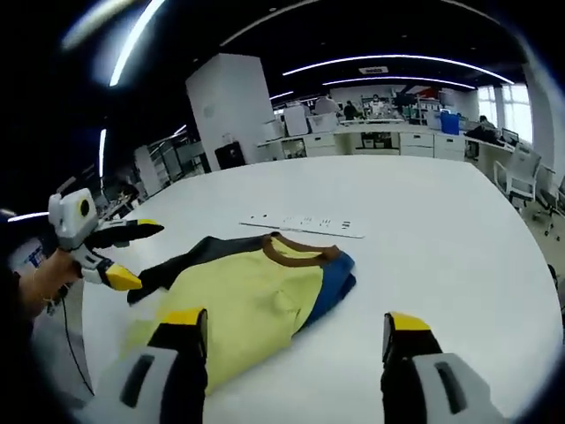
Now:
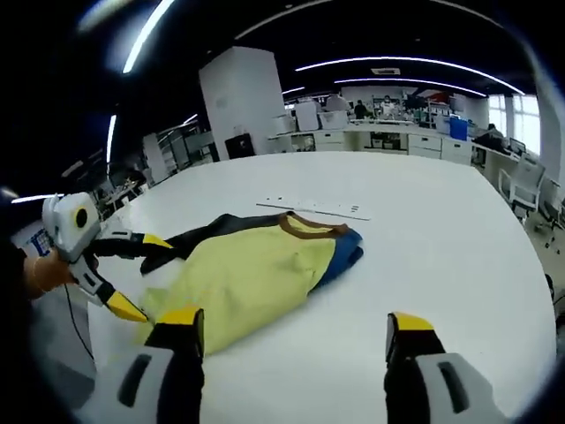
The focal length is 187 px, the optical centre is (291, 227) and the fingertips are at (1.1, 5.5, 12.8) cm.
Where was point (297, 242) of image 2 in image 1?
[281, 271]
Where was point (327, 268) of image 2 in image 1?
[314, 306]
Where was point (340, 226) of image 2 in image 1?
[329, 249]
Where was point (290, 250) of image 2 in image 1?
[272, 283]
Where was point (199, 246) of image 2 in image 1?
[181, 276]
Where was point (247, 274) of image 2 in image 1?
[228, 311]
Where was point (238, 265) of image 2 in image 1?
[219, 299]
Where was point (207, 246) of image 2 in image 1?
[188, 275]
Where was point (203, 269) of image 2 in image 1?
[186, 302]
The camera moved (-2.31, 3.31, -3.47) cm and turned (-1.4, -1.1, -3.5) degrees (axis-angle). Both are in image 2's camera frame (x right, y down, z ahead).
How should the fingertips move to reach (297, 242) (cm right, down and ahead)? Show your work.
Match in image 1: (281, 271)
Lens distortion: small
Corrected for the turn = (281, 271) rotated by (1.4, 1.1, 3.5) degrees = (282, 266)
Disparity in y = 266 - 242 = 24 px
Pixels from centre = 266 - 227 = 39 px
Depth = (focal length · move down - pixels from centre · move ahead) / disparity = (187 · 3.31 - 39 · (-3.47)) / 24 = (618.97 - (-135.33)) / 24 = 754.3 / 24 = 31.4 cm
Right of the camera = (x - centre x) · depth / focal length = (297 - 291) · 31.4 / 187 = 1.0 cm
Down from the camera = (y - centre y) · depth / focal length = (242 - 227) · 31.4 / 187 = 2.5 cm
Offset = (right, down, depth) - fingertips = (1.0, 2.5, 31.4) - (1.1, 5.5, 12.8) = (-0.1, -3.0, 18.6) cm
Would the fingertips close on that exact spot? no
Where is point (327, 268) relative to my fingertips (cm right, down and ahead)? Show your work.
Match in image 1: (314, 306)
Lens distortion: too large to triangulate
Depth ≈ 23.3 cm
Right of the camera ≈ 4.8 cm
Down from the camera ≈ 5.4 cm
Offset = (right, down, depth) - fingertips = (4.8, 5.4, 23.3) - (1.1, 5.5, 12.8) = (3.7, -0.1, 10.5) cm
Would the fingertips close on that exact spot? no
